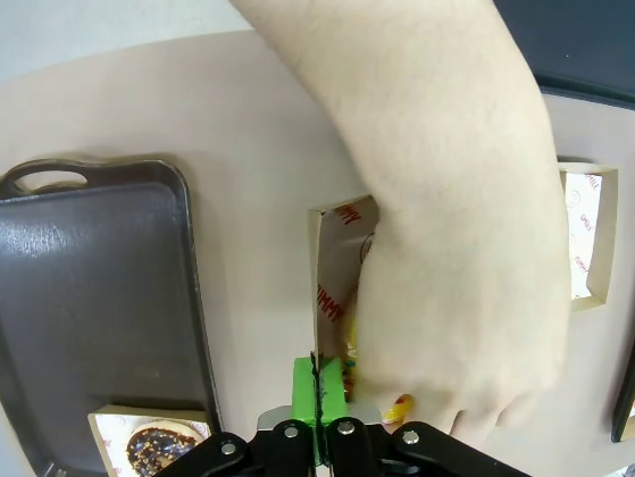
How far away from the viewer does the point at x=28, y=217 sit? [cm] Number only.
33.5
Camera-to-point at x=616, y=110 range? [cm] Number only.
34.0
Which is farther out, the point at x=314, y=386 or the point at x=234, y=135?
point at x=234, y=135
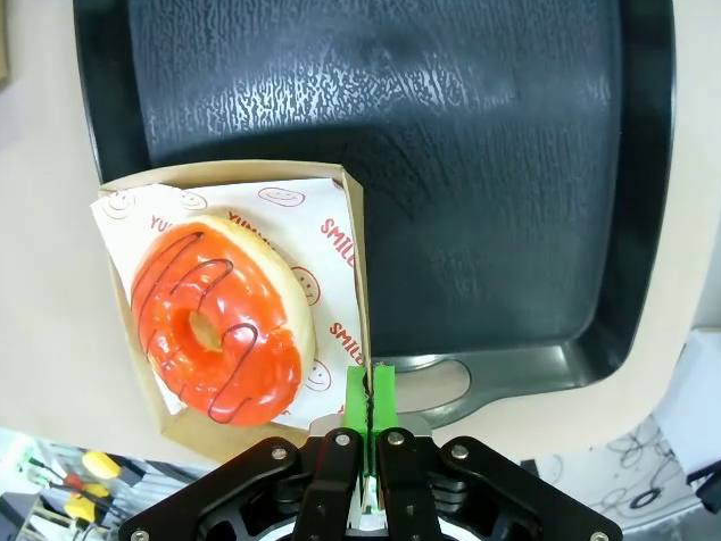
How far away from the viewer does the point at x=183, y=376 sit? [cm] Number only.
15.3
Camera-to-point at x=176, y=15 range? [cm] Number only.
16.1
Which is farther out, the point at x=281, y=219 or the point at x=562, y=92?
point at x=562, y=92
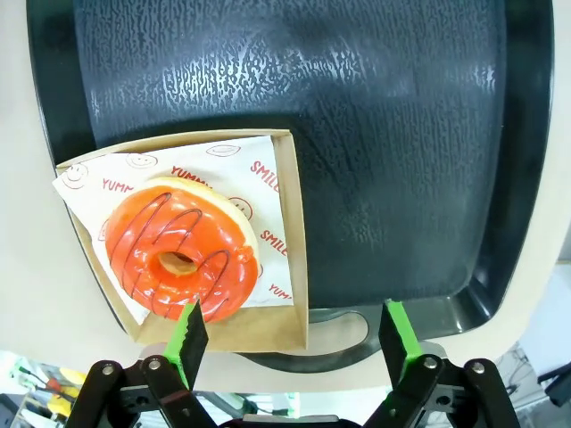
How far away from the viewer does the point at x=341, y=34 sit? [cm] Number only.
14.2
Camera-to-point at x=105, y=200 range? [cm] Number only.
15.3
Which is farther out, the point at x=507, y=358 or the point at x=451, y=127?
point at x=507, y=358
